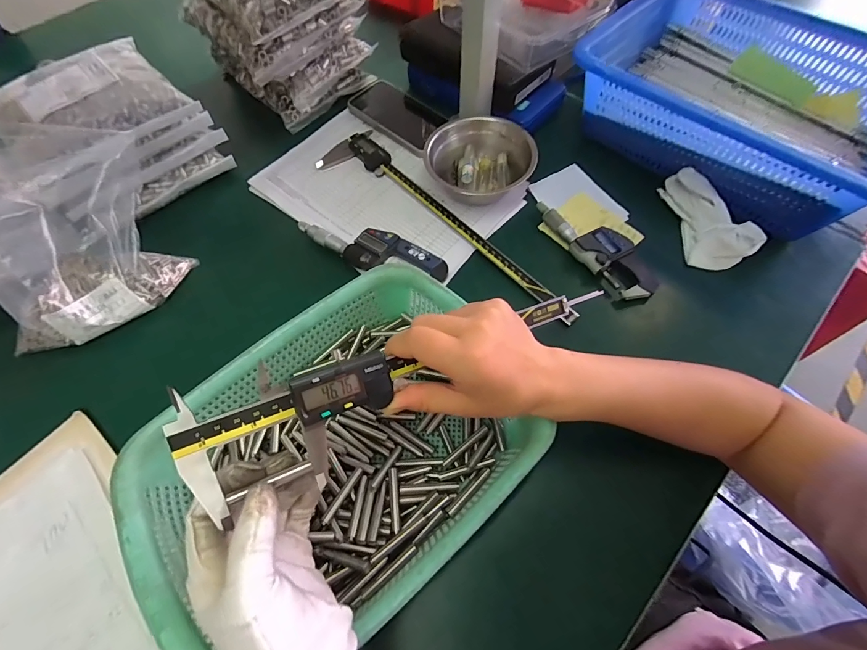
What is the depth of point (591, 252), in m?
0.423
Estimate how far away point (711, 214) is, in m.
0.413
